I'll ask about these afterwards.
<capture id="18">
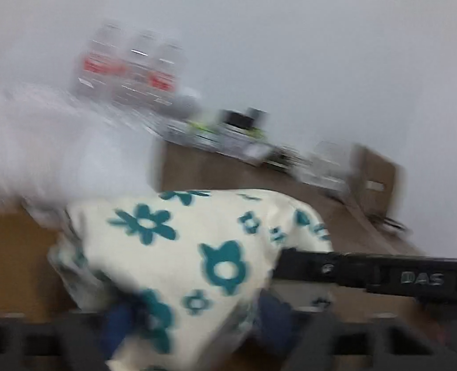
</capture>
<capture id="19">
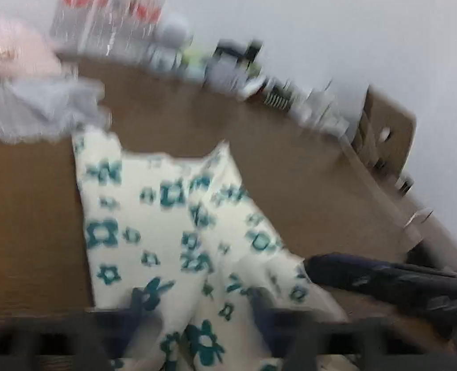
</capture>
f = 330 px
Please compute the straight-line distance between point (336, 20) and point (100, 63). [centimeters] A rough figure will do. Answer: around 63 centimetres
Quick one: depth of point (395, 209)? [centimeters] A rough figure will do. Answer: around 60 centimetres
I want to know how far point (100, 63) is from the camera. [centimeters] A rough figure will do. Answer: around 58 centimetres
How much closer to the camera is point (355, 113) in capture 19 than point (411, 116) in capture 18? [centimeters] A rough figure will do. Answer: 29 centimetres
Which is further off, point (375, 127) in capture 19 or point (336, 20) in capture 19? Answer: point (375, 127) in capture 19
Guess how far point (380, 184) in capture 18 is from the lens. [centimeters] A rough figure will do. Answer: around 112 centimetres
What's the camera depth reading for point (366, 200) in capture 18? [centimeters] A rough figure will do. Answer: around 103 centimetres
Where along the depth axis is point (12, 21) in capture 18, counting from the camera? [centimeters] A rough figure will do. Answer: around 50 centimetres
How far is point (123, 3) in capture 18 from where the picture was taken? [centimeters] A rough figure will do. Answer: around 61 centimetres
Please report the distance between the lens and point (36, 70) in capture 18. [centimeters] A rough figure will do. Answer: around 58 centimetres
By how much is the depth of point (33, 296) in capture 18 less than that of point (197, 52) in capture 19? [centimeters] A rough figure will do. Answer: 54 centimetres
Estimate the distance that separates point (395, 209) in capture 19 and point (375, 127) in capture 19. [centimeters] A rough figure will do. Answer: around 41 centimetres
